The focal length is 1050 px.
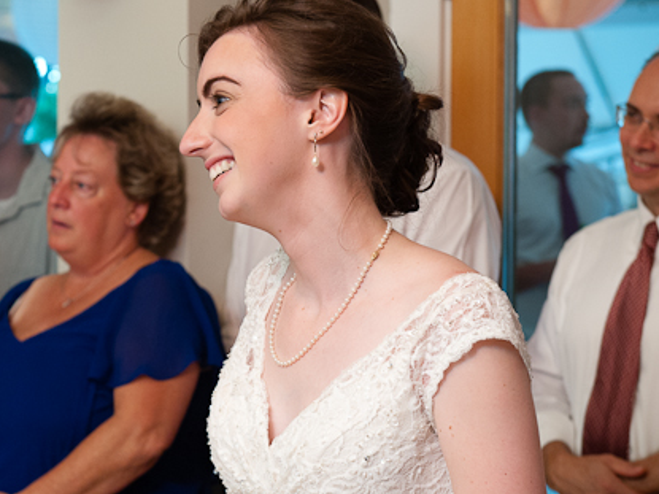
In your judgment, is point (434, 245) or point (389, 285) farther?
point (434, 245)

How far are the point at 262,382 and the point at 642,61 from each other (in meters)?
1.52

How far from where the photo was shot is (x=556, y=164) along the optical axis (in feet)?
8.78

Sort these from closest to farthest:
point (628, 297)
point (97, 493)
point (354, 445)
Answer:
point (354, 445) < point (97, 493) < point (628, 297)

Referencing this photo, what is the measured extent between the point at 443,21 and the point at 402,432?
1792 millimetres

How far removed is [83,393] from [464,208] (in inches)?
34.7

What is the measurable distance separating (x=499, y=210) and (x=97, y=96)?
3.50ft

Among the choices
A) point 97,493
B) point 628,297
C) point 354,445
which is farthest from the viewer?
point 628,297

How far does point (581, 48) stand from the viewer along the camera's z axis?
8.60 ft

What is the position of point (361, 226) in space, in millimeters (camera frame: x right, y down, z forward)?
(41, -27, 1381)

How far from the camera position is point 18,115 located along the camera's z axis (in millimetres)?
2601

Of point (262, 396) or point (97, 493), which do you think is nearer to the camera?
point (262, 396)

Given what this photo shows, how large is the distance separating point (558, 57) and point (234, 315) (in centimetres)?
103

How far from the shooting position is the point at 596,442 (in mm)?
2356

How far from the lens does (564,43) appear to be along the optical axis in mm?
2653

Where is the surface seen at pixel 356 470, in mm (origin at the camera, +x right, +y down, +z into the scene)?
(32, 263, 1227)

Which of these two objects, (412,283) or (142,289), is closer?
(412,283)

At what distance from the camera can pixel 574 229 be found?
104 inches

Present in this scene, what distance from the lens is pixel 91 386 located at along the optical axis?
2089 mm

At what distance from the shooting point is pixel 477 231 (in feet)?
7.45

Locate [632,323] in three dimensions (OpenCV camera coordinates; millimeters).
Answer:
(669, 170, 2379)

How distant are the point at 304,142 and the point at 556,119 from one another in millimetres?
1469

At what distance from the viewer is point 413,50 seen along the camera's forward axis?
2.82m
